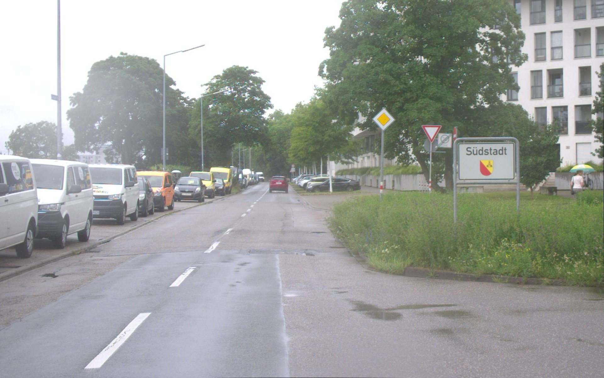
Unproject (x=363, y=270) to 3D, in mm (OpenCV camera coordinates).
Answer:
(1061, 1408, 17969)

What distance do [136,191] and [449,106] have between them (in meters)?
22.2

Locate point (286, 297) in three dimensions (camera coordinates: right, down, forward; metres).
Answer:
(-0.17, 1.37, 13.27)

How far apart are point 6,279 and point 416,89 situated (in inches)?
1549

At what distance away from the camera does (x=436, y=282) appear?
1632 centimetres

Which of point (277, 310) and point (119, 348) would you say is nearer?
point (119, 348)

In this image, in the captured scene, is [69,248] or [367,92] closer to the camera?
[69,248]

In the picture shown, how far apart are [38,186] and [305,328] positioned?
11665mm

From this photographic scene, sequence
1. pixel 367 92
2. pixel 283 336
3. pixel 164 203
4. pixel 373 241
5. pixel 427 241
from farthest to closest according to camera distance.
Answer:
1. pixel 367 92
2. pixel 164 203
3. pixel 373 241
4. pixel 427 241
5. pixel 283 336

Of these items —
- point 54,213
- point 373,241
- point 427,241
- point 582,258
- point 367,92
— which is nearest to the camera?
point 582,258

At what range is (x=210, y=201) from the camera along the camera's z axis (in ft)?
202

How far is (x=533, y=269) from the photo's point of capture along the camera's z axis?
49.5ft

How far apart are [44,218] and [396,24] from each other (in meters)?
37.0

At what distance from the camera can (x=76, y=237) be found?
24367 millimetres

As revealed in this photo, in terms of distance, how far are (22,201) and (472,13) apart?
38.8m

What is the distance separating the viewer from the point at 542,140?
173ft

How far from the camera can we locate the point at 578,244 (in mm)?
15099

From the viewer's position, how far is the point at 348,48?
187 ft

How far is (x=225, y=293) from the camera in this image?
1368 centimetres

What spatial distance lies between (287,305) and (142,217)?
26144 millimetres

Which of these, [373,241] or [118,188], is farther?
[118,188]

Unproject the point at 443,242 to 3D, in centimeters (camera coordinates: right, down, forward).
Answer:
(219, 86, 1640)

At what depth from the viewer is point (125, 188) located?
3487 centimetres
